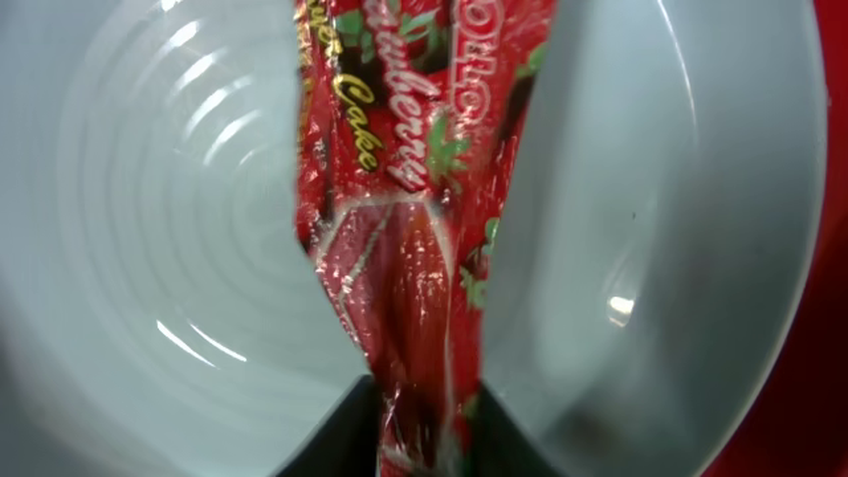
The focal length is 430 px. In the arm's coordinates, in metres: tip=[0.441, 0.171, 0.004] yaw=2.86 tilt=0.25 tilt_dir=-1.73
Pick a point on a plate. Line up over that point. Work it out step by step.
Plate: pixel (183, 362)
Where the gripper would land: (418, 395)
Offset right in the picture ≈ -0.058 m
Offset up in the picture ≈ 0.002 m
Picture right, in the arm's axes = (cos(yaw), sin(yaw)) = (cos(2.86), sin(2.86)) = (-0.961, 0.278)
Picture up, in the arm's axes = (-sin(yaw), cos(yaw)) = (-0.278, -0.961)
Move = offset right × picture right + offset up × picture up = -0.058 × (-0.961, 0.278) + 0.002 × (-0.278, -0.961) = (0.055, -0.018) m
New position = tip + move = (0.441, 0.171) + (0.055, -0.018) = (0.496, 0.153) m
Distance to move = √(0.055² + (-0.018)²) = 0.058 m
Already lined up (within 0.02 m)? 0.058 ≥ 0.02, so no
